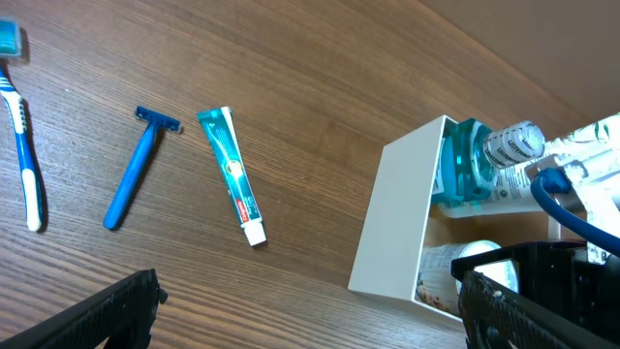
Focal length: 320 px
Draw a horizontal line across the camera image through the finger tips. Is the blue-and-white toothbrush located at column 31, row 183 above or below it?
Above.
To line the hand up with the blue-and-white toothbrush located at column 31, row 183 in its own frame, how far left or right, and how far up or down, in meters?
Left by 0.219 meters, then down by 0.042 meters.
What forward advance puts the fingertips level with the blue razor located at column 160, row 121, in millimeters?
Around 214 millimeters.
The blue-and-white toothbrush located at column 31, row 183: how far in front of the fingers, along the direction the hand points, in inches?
Around 5.7 inches.
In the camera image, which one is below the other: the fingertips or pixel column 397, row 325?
Pixel column 397, row 325.
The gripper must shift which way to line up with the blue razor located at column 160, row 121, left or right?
Left.
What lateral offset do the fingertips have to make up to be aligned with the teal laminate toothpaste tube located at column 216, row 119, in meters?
Left by 0.095 meters.
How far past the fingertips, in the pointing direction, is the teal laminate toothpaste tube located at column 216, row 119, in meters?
Around 0.238 meters.
